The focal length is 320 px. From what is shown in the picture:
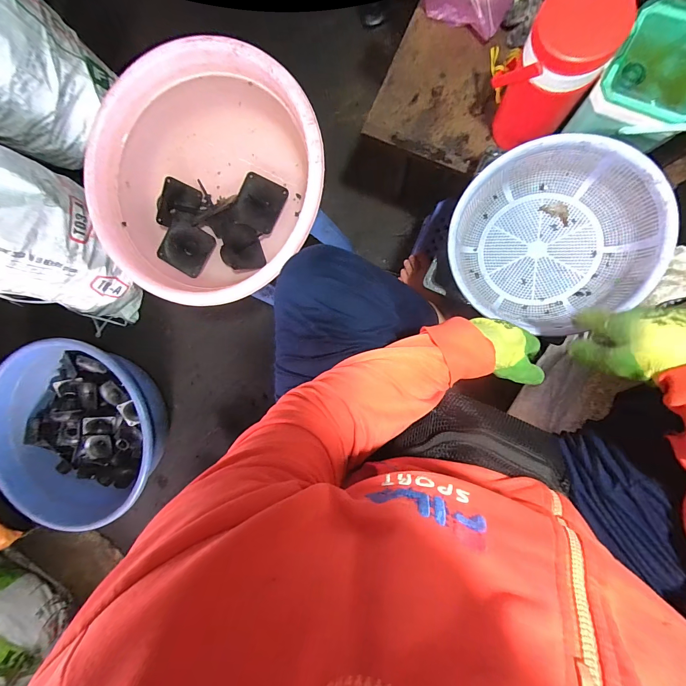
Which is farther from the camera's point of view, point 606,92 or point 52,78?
point 52,78

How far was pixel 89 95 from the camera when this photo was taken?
99.2 centimetres

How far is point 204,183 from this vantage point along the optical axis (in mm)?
650

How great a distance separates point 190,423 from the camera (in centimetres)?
115.7

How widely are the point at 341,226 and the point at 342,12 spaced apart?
57.8 cm

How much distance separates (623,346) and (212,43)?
2.355ft

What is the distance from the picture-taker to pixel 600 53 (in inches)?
15.30

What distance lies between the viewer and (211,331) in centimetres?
113.4

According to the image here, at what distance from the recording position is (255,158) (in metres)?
0.652

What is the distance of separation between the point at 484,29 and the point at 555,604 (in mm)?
796

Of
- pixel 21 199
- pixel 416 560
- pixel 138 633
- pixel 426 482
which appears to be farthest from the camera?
pixel 21 199

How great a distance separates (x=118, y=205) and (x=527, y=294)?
2.449 ft

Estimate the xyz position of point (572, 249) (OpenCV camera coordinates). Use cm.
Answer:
(35.7, -14.5, 50.4)

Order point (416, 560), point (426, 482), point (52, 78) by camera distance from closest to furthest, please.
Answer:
point (416, 560), point (426, 482), point (52, 78)

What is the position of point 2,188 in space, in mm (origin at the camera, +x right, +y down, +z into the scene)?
(-818, -371, 779)

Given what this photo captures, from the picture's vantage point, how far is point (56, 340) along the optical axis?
1.235m

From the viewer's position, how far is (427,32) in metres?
0.590

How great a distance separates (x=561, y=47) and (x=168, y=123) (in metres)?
0.631

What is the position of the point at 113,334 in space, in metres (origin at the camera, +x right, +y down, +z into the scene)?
(-0.910, -0.035, 1.286)

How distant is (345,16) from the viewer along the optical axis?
0.921 m

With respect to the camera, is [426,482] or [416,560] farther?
[426,482]

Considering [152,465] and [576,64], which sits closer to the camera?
[576,64]

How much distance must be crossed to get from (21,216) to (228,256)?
0.642 meters
